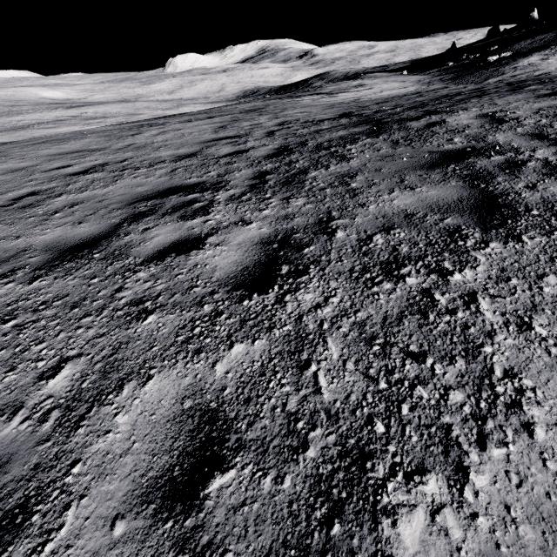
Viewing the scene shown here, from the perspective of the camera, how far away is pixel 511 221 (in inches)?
94.2

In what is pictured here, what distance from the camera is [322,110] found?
11844mm

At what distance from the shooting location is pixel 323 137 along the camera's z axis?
20.7ft

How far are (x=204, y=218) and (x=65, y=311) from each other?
1716 mm

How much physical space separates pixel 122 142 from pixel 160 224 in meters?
7.18

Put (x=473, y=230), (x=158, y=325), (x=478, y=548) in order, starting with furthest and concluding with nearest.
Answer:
(x=473, y=230) > (x=158, y=325) > (x=478, y=548)

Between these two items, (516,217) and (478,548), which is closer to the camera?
(478,548)

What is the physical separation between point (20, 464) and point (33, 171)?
24.3 ft

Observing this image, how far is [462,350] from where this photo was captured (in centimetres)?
148

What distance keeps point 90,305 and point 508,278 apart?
3.01 meters

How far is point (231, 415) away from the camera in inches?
53.4

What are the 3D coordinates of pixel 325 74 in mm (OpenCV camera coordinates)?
(13444, -57846, 78938)

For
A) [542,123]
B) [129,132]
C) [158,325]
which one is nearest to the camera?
[158,325]

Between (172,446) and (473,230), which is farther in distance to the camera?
(473,230)

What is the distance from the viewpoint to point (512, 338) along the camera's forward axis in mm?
1494

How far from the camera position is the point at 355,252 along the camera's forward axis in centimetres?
234

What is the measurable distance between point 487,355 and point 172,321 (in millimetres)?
1872

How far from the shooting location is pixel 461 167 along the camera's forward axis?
3543 mm

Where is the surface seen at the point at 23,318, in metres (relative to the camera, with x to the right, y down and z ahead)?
(-1.93, 0.30, 2.11)

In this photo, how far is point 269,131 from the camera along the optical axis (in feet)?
26.0

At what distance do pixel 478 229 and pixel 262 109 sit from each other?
47.0 ft

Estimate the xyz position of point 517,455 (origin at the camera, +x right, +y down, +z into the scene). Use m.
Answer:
(0.93, 0.69, 1.08)

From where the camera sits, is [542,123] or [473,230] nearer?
[473,230]
